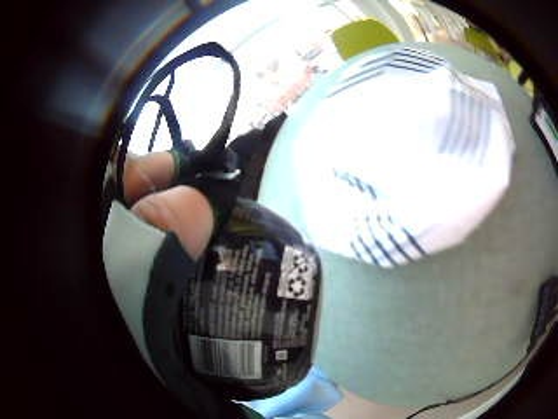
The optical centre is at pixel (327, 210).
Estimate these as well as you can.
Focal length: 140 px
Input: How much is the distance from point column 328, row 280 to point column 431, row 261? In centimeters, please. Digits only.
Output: 16.2
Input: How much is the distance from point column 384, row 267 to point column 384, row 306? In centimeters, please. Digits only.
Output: 5.5
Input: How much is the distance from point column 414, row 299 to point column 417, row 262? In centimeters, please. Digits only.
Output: 4.7
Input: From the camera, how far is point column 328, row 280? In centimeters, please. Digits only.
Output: 22.3
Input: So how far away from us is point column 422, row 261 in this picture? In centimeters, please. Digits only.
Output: 13.1
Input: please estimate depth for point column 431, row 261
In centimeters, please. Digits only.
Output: 12.4
